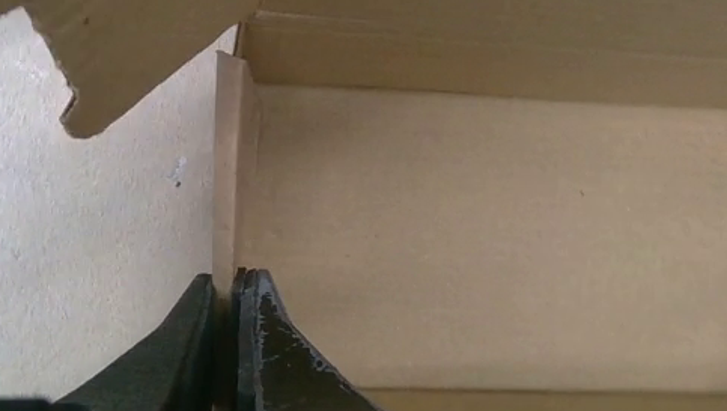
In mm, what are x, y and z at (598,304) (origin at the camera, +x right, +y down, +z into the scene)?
(71, 30, 213)

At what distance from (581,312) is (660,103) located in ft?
0.219

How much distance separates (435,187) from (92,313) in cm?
10.4

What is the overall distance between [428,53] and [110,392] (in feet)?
0.340

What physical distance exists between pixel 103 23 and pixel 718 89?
0.165 m

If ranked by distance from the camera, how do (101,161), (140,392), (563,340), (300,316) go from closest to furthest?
(140,392) → (101,161) → (300,316) → (563,340)

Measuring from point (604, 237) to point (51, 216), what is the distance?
0.162 m

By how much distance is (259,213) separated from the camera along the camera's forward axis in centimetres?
18.2

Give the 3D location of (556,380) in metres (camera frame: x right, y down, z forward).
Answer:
(0.058, 0.053, 0.211)

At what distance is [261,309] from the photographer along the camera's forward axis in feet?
0.392

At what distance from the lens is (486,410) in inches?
7.87

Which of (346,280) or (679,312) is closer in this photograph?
(346,280)

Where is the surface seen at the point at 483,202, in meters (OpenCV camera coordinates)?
(0.035, -0.001, 0.198)

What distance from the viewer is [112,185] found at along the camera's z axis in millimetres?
170

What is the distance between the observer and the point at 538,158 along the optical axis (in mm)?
199

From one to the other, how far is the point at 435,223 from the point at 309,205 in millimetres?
38

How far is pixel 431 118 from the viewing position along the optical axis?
189 millimetres

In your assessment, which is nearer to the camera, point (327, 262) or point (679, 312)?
point (327, 262)

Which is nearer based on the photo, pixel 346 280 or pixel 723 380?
pixel 346 280

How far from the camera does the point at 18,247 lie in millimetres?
163

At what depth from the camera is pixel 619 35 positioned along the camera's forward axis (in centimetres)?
14.1

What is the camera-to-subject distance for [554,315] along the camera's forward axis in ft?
0.690

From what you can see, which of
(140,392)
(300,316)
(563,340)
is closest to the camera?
(140,392)
